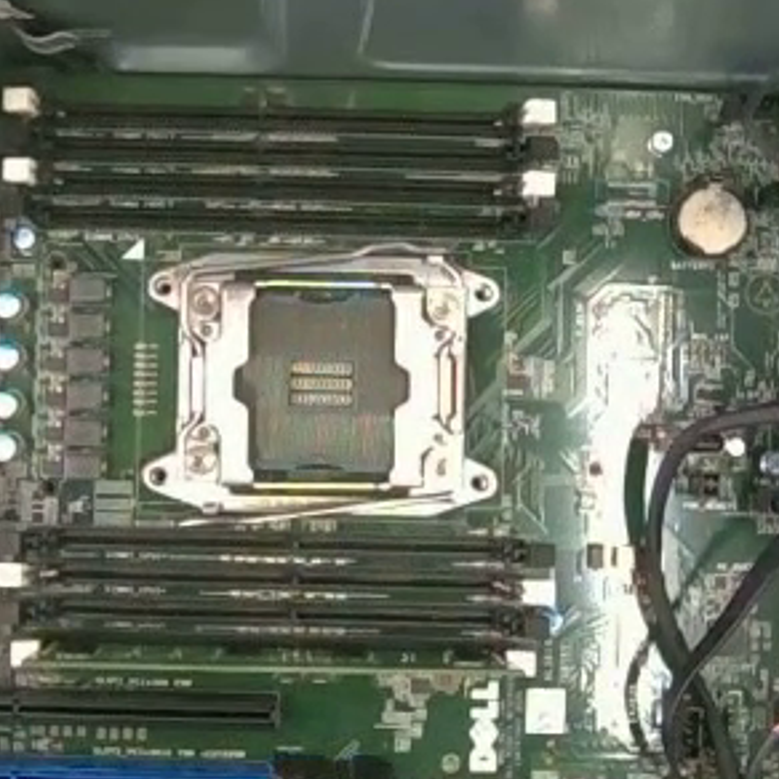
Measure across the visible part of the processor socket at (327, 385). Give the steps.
True span ≈ 8.3 cm
Opposite edges: (180, 385), (462, 385)
Apparent span = 462 - 180 = 282 px
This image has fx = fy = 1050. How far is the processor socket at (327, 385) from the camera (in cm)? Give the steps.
Depth = focal length × true span / apparent span = 1050 × 8.3 / 282 = 30.9 cm
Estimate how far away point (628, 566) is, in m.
0.312
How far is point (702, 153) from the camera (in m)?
0.316
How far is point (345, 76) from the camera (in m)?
0.313
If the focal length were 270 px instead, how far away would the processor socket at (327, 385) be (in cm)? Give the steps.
Depth = focal length × true span / apparent span = 270 × 8.3 / 282 = 7.9 cm
